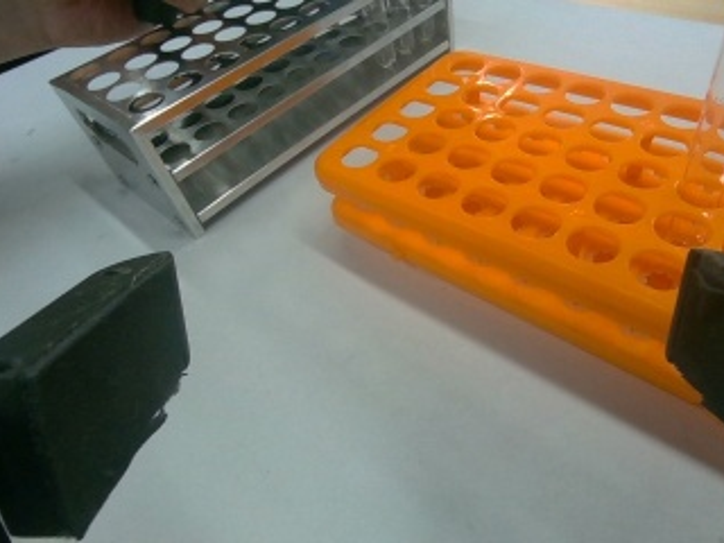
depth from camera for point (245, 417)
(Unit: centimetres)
Approximately 20.5 centimetres

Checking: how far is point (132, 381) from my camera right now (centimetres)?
Approximately 7.5 centimetres

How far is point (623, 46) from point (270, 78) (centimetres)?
Approximately 25.2 centimetres

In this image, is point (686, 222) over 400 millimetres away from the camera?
No

